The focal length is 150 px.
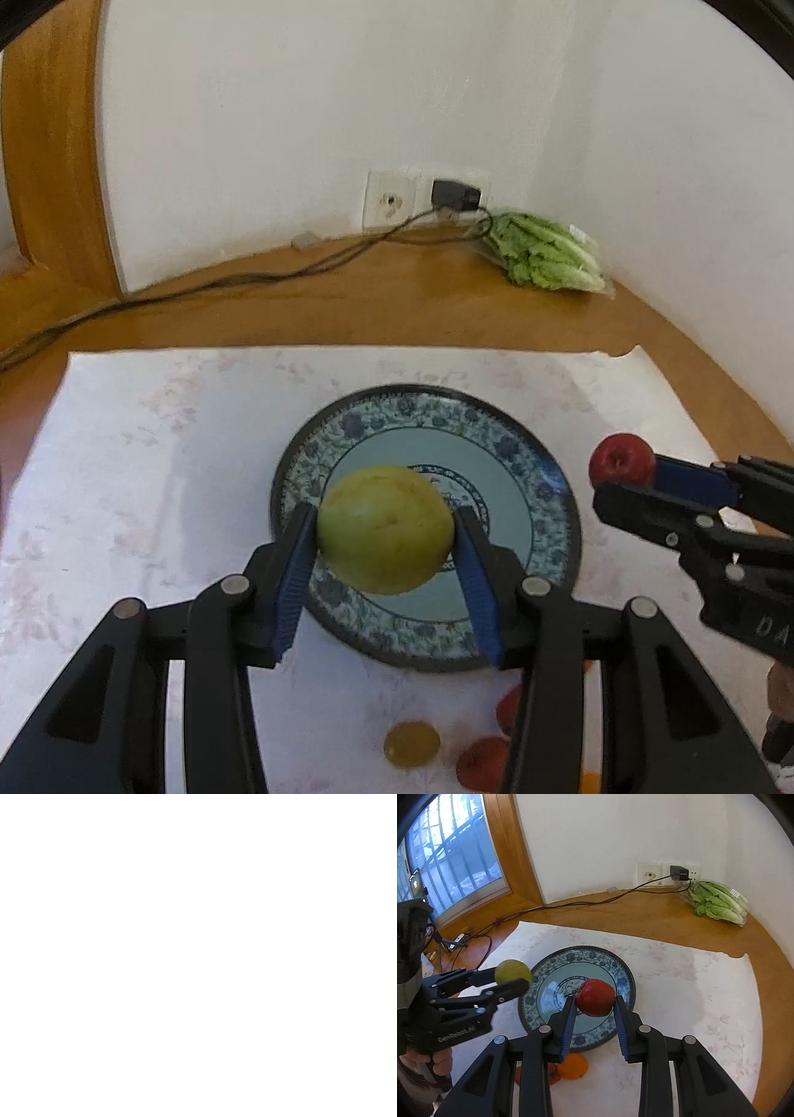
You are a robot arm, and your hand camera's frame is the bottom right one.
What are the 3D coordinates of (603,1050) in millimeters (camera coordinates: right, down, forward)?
(9, 110, 167)

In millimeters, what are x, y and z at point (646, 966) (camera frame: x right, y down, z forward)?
(84, 8, 246)

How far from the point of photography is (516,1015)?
0.211 m

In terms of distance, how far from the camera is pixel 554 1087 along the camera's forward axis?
13.6cm

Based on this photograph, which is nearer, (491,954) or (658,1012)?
(658,1012)

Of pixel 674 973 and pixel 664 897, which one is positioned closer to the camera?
pixel 674 973

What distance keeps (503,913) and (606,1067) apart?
1.825ft

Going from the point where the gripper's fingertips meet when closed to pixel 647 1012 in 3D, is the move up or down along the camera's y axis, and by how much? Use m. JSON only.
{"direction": "down", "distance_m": 0.033}

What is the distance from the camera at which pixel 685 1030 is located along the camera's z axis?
0.526 feet

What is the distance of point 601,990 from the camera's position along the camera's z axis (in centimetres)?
10.7

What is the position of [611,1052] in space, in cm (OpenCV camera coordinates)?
(1.9, 11.2, 16.3)

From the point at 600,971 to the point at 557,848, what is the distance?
0.389 metres

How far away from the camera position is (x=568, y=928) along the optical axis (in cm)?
35.9

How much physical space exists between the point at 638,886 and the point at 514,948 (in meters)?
0.429

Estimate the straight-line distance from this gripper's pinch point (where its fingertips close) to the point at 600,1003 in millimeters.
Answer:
19

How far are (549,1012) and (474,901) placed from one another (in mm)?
656

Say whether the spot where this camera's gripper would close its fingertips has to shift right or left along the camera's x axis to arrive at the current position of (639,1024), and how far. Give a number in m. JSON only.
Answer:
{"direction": "right", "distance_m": 0.023}

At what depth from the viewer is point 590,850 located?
0.375m

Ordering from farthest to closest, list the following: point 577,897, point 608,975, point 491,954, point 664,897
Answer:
point 577,897, point 664,897, point 491,954, point 608,975

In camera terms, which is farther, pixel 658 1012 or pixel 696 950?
pixel 696 950

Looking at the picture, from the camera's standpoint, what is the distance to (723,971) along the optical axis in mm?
202

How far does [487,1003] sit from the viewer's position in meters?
0.098

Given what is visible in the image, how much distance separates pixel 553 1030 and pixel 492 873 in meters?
0.845

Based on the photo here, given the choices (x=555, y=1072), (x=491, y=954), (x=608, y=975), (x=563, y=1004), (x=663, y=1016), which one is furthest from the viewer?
(x=491, y=954)

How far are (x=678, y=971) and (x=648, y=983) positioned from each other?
0.194ft

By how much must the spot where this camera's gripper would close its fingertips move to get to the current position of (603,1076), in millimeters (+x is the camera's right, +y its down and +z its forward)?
(8, 100, 14)

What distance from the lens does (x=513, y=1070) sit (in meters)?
0.054
